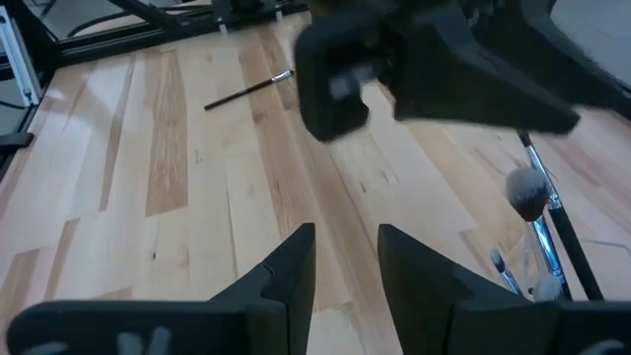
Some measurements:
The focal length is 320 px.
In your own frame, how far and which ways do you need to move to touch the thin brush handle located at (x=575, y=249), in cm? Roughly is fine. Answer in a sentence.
That's 14 cm to the right, 5 cm down and 6 cm forward.
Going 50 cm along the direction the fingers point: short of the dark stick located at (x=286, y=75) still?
no
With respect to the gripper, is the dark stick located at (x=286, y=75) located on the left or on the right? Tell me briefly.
From what I can see, left.
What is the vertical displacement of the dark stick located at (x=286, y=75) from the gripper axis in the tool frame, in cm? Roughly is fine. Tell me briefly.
Shift 3 cm up to line up.
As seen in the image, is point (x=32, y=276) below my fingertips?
Yes.
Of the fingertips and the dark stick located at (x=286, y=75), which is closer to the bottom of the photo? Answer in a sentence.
The fingertips are nearer the bottom of the photo than the dark stick located at (x=286, y=75).
